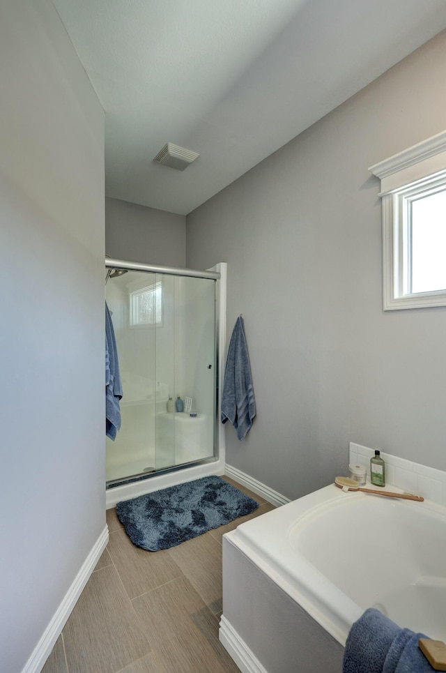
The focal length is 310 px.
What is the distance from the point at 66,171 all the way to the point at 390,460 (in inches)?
80.9

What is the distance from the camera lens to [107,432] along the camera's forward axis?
6.49ft

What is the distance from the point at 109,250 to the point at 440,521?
3029 millimetres

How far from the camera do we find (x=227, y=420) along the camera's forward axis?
109 inches

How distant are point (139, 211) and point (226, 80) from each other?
1.69m

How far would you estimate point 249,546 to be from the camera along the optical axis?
3.79ft

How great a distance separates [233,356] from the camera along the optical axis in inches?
102

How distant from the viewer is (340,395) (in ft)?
5.92

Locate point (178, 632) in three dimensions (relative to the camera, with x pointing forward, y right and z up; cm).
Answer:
(131, -19, -125)

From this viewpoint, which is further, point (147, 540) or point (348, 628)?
point (147, 540)

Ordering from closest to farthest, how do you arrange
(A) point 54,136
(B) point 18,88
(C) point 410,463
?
(B) point 18,88 → (A) point 54,136 → (C) point 410,463

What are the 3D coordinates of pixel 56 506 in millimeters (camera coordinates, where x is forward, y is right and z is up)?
(1275, -684, -700)

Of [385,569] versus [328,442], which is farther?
[328,442]

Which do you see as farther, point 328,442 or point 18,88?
point 328,442

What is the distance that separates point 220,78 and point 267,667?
2553mm

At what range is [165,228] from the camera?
3.26 m

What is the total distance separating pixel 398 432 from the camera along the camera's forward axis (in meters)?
1.54

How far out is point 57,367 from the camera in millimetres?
1283

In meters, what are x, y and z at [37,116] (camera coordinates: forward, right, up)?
(1.14, -0.68, 0.81)

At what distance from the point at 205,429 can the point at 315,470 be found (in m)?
1.16

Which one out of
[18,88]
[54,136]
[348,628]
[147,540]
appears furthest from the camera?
[147,540]

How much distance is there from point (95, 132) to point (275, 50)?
39.7 inches

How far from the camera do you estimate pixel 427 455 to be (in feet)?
4.69
